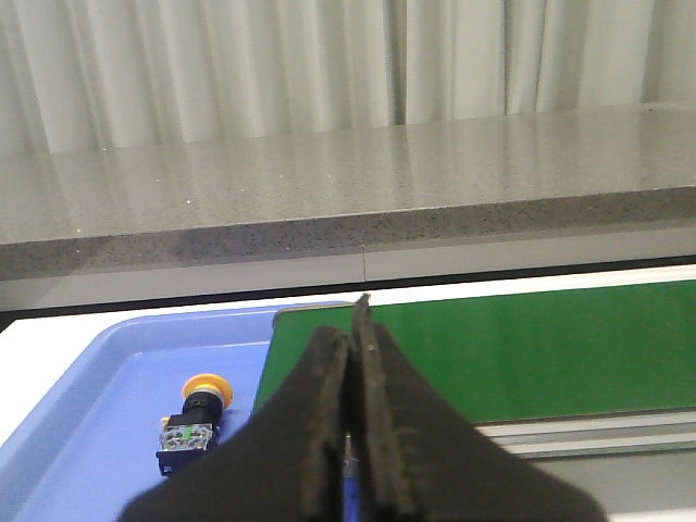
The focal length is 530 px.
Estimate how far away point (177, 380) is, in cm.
48.1
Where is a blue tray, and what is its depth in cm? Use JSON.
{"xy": [82, 393], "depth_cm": 44.7}
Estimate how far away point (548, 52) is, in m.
1.10
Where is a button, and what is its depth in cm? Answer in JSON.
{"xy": [194, 420], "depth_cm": 38.1}
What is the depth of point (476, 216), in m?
0.58
